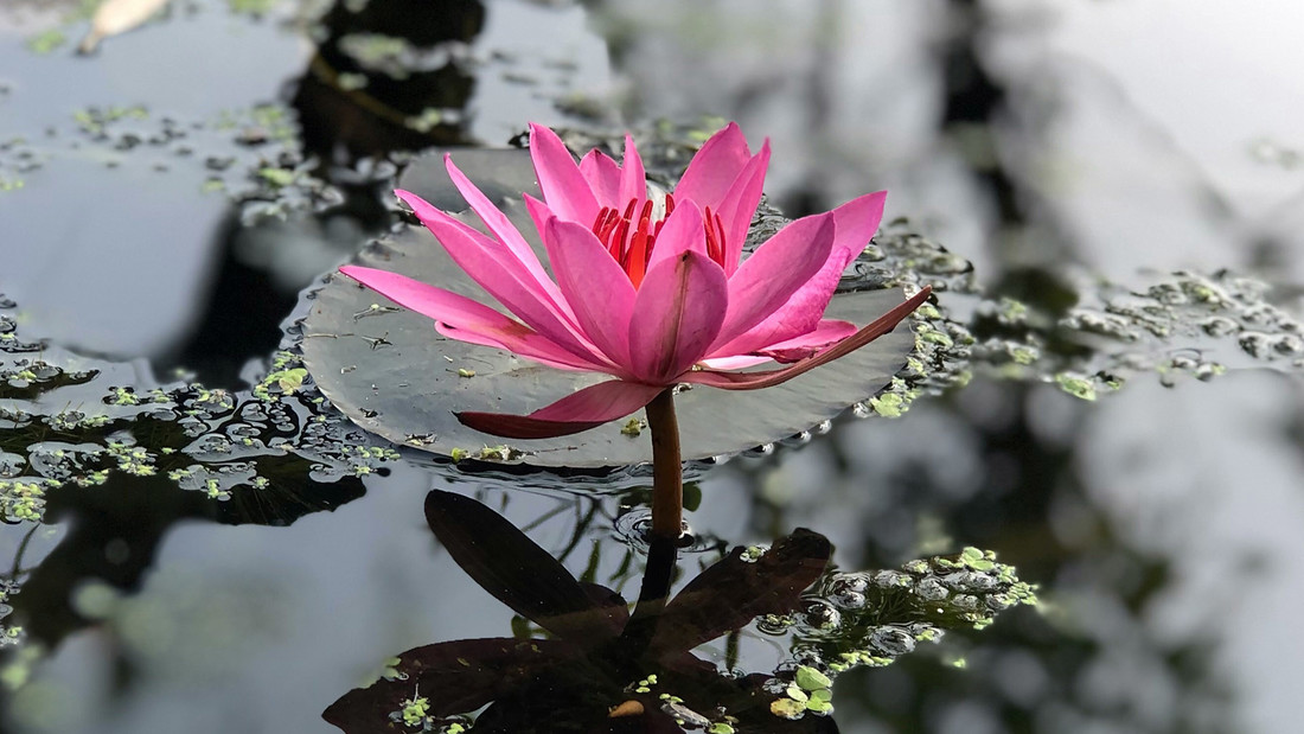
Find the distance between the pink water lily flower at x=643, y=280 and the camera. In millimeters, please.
393 millimeters
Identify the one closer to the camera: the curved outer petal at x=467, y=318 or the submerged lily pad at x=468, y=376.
the curved outer petal
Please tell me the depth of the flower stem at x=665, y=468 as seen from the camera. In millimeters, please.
431 millimeters
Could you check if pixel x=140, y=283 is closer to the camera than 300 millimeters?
no
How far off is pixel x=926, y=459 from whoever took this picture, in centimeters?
48.8 centimeters
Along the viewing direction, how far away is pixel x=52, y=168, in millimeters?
592 millimeters
